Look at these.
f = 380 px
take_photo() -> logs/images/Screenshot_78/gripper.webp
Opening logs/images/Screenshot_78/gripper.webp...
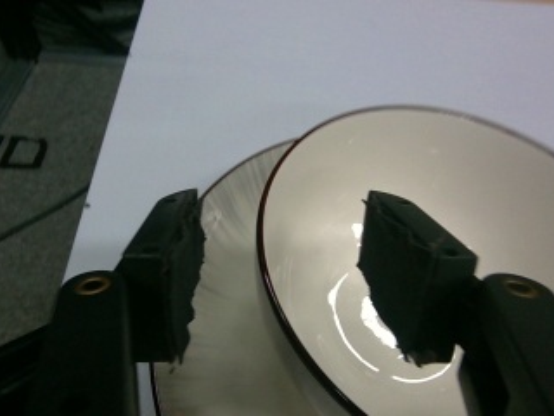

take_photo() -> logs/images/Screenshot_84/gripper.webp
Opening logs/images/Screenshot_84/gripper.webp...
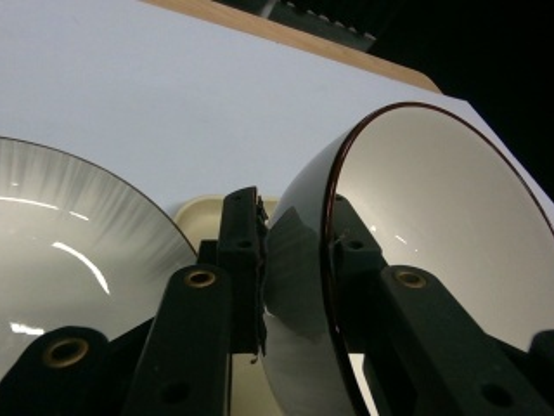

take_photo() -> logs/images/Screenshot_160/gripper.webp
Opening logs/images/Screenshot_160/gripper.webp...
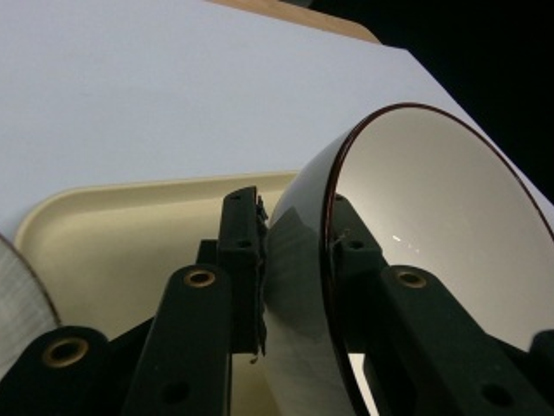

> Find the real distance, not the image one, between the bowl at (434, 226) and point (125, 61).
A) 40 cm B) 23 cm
B
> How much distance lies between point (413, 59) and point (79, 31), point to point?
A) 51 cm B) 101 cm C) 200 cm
A
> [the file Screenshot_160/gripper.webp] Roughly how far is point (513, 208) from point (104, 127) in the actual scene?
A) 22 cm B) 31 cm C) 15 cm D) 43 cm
A
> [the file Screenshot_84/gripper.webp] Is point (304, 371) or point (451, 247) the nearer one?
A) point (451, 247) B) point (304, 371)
B
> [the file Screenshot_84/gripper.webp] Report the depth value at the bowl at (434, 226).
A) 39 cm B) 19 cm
B
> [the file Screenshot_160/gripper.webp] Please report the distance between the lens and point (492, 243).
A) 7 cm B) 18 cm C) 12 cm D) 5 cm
B
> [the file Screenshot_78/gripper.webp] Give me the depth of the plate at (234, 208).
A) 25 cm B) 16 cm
B
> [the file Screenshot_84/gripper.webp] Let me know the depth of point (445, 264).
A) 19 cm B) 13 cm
A
